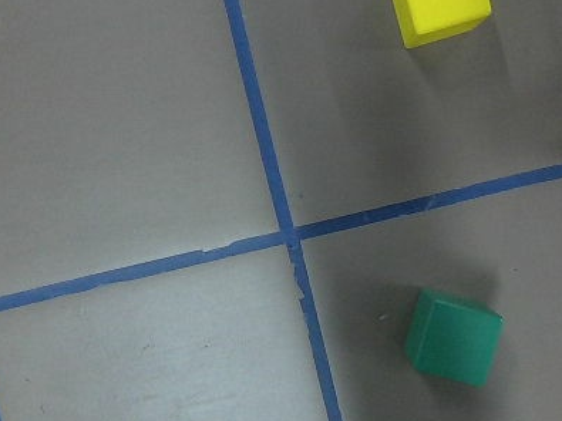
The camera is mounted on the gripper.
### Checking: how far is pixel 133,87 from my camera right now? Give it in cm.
46.8 cm

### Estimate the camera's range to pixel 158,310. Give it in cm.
47.7 cm

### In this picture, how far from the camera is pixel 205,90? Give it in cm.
46.7 cm

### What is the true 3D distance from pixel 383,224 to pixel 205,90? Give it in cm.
15.5 cm

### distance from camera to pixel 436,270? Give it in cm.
46.9 cm

